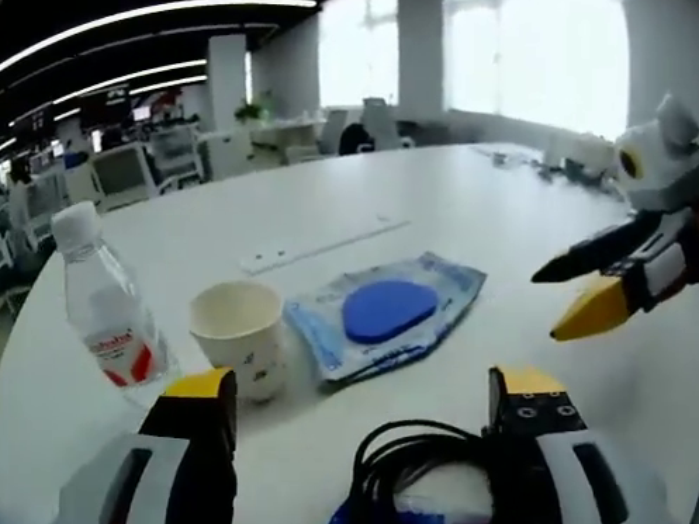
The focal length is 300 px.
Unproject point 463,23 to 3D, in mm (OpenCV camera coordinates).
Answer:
(1053, -2194, 1947)

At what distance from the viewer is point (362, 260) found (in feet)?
1.342

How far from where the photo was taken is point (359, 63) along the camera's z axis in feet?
10.695

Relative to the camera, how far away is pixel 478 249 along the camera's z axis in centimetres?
42.8

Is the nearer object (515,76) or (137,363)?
(137,363)

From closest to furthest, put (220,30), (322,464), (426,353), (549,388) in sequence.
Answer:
(549,388) → (322,464) → (426,353) → (220,30)

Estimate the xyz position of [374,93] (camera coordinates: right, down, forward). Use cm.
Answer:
(30.9, -207.3, 325.2)

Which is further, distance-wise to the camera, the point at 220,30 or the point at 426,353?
the point at 220,30

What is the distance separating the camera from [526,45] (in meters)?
1.600

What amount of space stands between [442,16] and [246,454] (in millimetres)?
3278

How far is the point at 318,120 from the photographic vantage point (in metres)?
3.050

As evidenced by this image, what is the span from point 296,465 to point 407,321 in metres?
0.169

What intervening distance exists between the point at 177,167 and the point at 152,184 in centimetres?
105.5

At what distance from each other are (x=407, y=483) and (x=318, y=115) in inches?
146.02

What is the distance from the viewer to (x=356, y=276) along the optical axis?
34.4 cm

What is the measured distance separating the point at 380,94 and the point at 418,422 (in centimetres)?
369.6

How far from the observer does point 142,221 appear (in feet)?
1.925

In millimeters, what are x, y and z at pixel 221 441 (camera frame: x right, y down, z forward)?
(-38, 53, 70)

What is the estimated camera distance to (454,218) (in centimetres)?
53.2

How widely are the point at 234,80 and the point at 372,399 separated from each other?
5.934 meters

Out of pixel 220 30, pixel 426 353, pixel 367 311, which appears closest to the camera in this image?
pixel 426 353

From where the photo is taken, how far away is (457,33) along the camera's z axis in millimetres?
2046

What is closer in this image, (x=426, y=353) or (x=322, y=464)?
(x=322, y=464)
